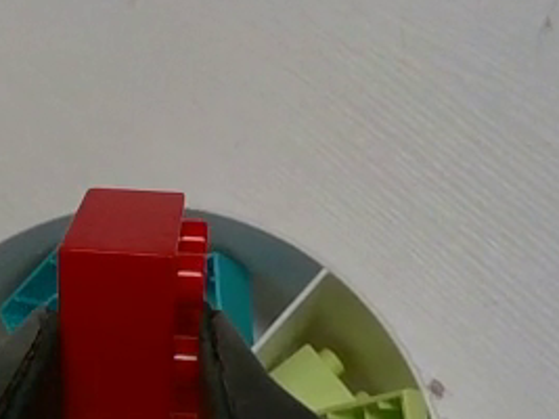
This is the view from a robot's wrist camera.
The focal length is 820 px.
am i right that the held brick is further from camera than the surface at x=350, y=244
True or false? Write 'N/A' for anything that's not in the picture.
false
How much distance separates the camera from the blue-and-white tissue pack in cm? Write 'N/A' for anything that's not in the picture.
N/A
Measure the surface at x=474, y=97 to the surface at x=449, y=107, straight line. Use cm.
Somewhere around 1.1 cm.
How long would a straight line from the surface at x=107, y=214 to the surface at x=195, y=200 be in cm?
Around 17.7 cm, point to point.
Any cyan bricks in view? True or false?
true
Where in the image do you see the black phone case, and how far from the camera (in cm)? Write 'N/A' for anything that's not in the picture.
N/A
